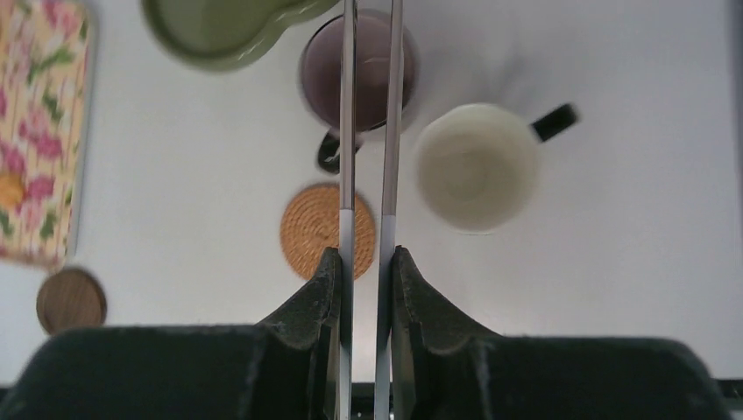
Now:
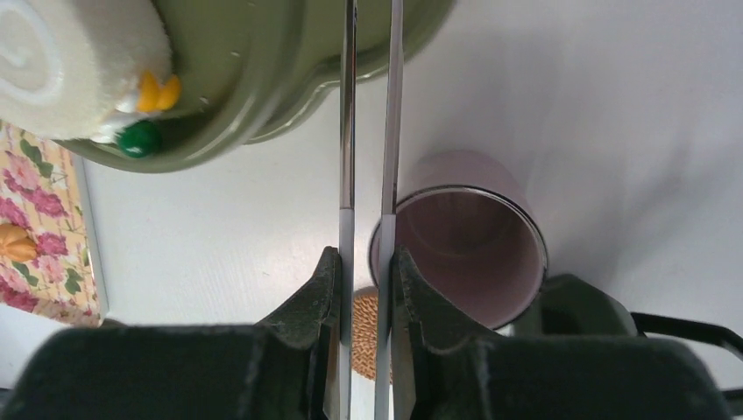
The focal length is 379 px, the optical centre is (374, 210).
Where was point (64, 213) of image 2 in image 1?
[61, 155]
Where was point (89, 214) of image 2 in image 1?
[83, 152]
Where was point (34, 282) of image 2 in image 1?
[11, 232]
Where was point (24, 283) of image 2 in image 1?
[1, 234]
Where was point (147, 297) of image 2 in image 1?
[116, 232]
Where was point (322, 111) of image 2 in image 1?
[278, 42]
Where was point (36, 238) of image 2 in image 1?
[27, 183]
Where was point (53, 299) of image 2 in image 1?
[22, 250]
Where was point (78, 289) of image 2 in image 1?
[51, 234]
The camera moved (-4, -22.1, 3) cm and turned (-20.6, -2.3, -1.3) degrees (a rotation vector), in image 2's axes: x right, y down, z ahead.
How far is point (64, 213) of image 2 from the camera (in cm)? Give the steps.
Same point in image 1: (61, 155)
Lens distortion: small
With the camera's turn undone = (61, 155) rotated by (20.6, 2.3, 1.3) degrees = (51, -2)
Disparity in y = -2 - 213 = -215 px
Pixels from centre = -2 - 210 = -212 px
Depth = (focal length × move down - pixels from centre × move ahead) / disparity = (379 × (-22.1) - (-212) × 3) / (-215) = (-8375.9 - (-636)) / (-215) = -7739.9 / (-215) = 36.0 cm
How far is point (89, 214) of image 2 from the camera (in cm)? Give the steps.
Same point in image 1: (83, 152)
Lens distortion: small
With the camera's turn undone = (83, 152) rotated by (20.6, 2.3, 1.3) degrees = (73, -6)
Disparity in y = -6 - 214 = -220 px
Pixels from centre = -6 - 210 = -216 px
Depth = (focal length × move down - pixels from centre × move ahead) / disparity = (379 × (-22.1) - (-216) × 3) / (-220) = (-8375.9 - (-648)) / (-220) = -7727.9 / (-220) = 35.1 cm
